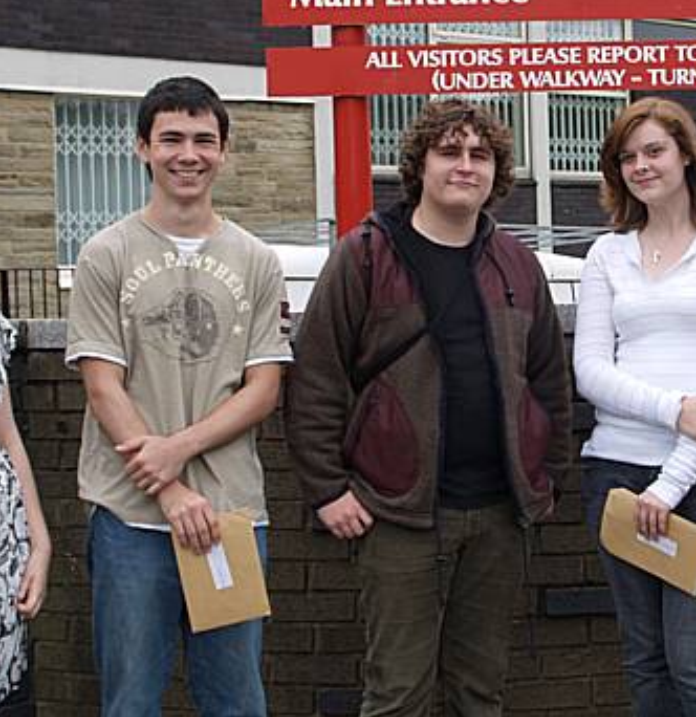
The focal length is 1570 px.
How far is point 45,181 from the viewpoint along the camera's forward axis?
1394 cm

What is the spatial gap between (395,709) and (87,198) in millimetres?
10911

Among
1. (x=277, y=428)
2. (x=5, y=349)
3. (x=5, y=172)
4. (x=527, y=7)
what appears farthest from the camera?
(x=5, y=172)

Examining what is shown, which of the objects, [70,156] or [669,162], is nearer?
[669,162]

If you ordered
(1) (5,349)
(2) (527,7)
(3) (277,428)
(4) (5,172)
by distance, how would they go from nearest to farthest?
(1) (5,349), (3) (277,428), (2) (527,7), (4) (5,172)

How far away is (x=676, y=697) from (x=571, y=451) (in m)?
0.69

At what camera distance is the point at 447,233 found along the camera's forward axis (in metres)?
3.99

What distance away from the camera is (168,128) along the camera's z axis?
382 centimetres

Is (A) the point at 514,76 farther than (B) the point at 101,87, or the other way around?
(B) the point at 101,87

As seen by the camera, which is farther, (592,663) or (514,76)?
(514,76)

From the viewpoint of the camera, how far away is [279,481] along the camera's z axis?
4.66 metres

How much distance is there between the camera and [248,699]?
397cm

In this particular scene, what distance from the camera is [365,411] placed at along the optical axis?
3.90 meters

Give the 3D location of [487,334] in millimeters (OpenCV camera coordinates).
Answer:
(349, -60, 3919)

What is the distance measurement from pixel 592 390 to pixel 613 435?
0.13 meters

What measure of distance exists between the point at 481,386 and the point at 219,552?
0.76 m

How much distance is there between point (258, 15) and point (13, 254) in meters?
3.28

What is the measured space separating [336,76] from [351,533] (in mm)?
2171

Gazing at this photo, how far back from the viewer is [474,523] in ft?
12.9

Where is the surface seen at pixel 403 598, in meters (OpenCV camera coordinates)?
(0.14, 0.60, 3.92)

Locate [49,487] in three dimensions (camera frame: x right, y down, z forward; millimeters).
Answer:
(-899, 388, 4796)

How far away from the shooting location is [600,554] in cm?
425

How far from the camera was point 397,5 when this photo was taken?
5.47 meters
